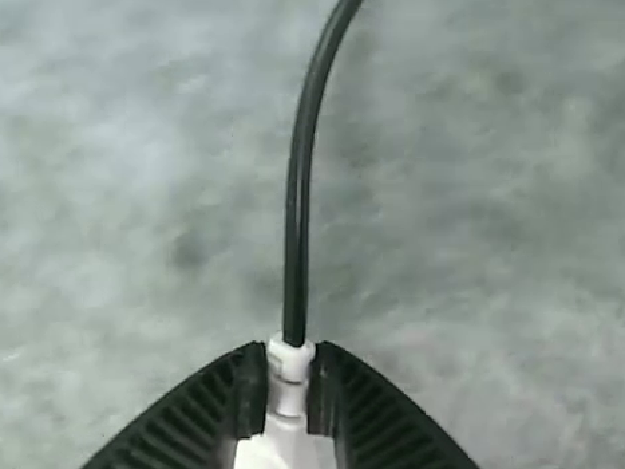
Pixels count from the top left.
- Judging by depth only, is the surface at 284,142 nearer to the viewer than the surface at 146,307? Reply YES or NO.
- YES
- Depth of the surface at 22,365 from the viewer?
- 6 inches
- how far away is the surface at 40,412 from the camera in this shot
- 6 inches
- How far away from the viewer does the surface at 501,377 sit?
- 5 inches
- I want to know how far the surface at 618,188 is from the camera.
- 4 inches
